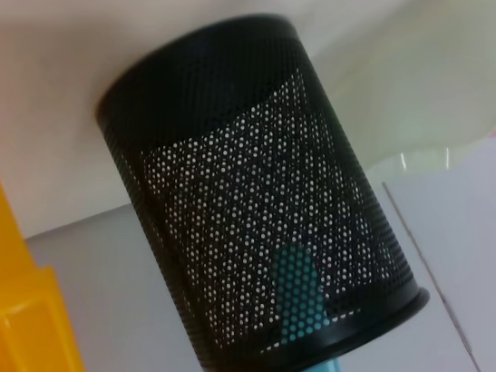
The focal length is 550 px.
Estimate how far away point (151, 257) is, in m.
0.361
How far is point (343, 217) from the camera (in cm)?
16.6
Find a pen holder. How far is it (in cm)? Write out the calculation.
Location: (260, 220)
Edges: (167, 45), (325, 360)
Apparent size = sqrt((325 - 167)^2 + (360 - 45)^2) = 352 px
True size: about 10.4 cm
Depth = focal length * true size / apparent size = 550 * 10.4 / 352 = 16.2 cm
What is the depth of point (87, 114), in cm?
19.2
